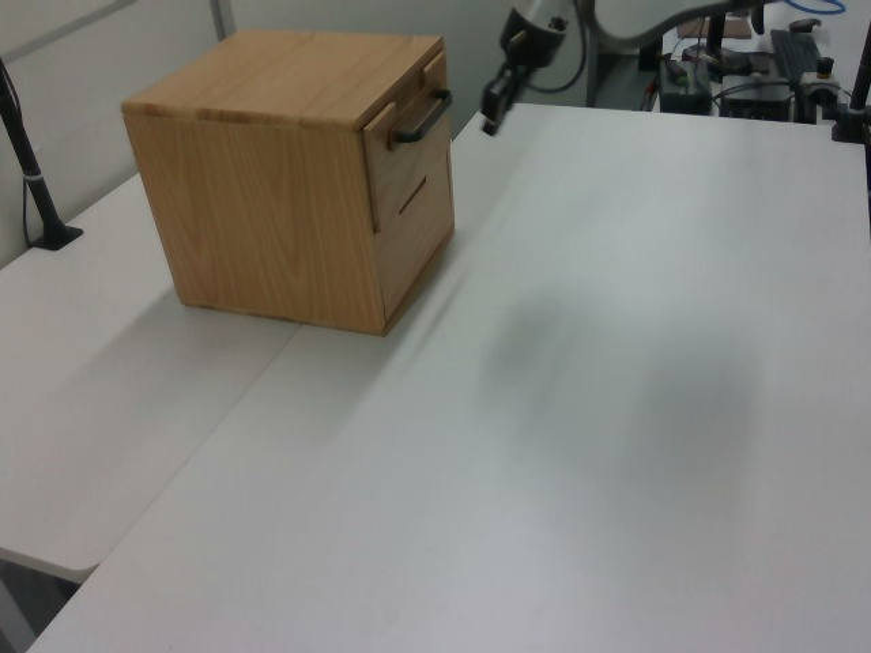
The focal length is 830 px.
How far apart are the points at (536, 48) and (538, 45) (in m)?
0.004
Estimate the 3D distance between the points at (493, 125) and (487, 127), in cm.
0.8
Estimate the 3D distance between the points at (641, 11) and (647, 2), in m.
0.01
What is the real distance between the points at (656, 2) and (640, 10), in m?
0.02
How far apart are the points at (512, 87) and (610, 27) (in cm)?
21.6
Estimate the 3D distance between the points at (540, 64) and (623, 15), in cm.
19.1
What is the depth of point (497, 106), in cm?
107.3
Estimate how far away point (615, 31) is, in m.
0.88
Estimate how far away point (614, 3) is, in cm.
85.8
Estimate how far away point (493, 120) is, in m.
1.12
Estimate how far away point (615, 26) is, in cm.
87.3
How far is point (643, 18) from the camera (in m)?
0.86
